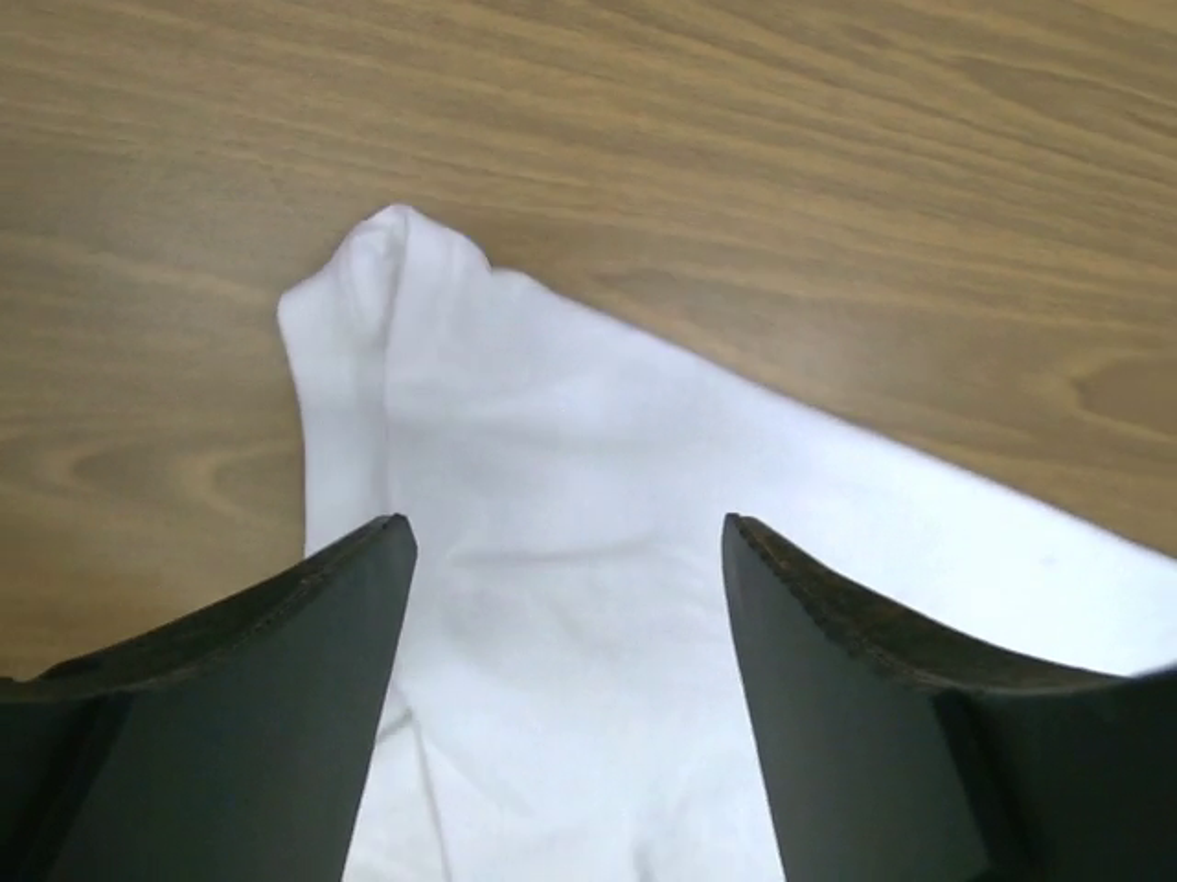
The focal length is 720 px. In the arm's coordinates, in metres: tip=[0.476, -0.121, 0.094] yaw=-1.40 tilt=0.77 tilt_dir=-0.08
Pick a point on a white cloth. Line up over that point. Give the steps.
White cloth: pixel (565, 458)
Spot straight below the gripper: (516, 468)
Error right in the image ≈ 0.016 m
Error up in the image ≈ 0.003 m
Image right, in the arm's axes = (cos(yaw), sin(yaw)) = (cos(-1.40), sin(-1.40)) = (0.170, -0.985)
Image up, in the arm's axes = (-sin(yaw), cos(yaw)) = (0.985, 0.170)
Move = error right × image right + error up × image up = 0.016 × (0.170, -0.985) + 0.003 × (0.985, 0.170) = (0.006, -0.015) m
Goal = tip + move = (0.476, -0.121) + (0.006, -0.015) = (0.482, -0.136) m
Distance to move = √(0.006² + (-0.015)²) = 0.016 m
Lined up to begin with (within 0.02 m)? 0.016 < 0.02, so yes
